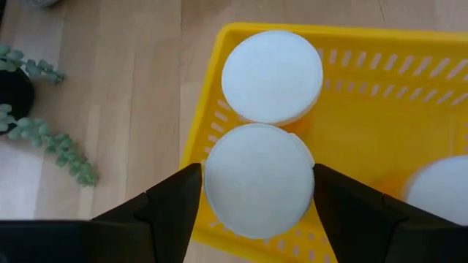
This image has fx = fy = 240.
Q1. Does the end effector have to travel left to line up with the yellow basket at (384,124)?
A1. No

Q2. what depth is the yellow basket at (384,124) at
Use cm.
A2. About 14.5 cm

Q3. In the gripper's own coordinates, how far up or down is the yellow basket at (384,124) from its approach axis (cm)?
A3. Up 1.1 cm

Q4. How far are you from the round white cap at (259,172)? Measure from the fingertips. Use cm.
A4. About 2.1 cm

